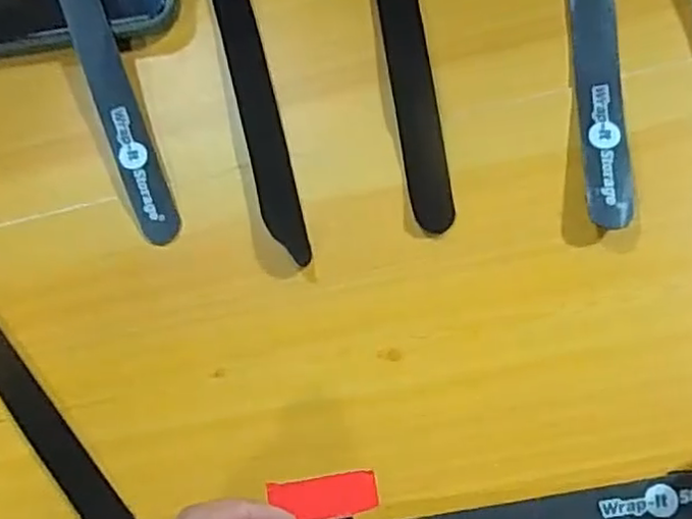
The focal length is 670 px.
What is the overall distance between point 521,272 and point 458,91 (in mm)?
88

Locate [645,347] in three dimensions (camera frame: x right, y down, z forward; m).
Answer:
(0.125, 0.037, 0.277)

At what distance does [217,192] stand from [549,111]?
0.508ft

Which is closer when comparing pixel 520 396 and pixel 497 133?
pixel 520 396

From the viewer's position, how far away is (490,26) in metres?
0.32

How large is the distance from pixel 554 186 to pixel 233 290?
5.93 inches

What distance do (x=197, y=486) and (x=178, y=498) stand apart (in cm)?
1.0

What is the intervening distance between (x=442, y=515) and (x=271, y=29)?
237 mm

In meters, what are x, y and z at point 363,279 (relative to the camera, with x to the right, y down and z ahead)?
(0.008, 0.010, 0.303)

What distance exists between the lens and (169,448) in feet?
0.98

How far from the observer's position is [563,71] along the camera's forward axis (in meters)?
0.31

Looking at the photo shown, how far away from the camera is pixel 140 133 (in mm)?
331

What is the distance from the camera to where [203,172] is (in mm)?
324

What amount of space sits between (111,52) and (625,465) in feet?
0.98

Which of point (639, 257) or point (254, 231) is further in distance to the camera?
point (254, 231)

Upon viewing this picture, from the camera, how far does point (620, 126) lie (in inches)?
11.58

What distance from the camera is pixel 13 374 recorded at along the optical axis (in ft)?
1.05

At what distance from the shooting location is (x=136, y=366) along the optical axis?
309 mm

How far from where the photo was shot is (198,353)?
30.6cm

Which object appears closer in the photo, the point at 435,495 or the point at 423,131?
the point at 435,495

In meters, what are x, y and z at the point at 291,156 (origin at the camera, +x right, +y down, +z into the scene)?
(-0.025, -0.046, 0.319)
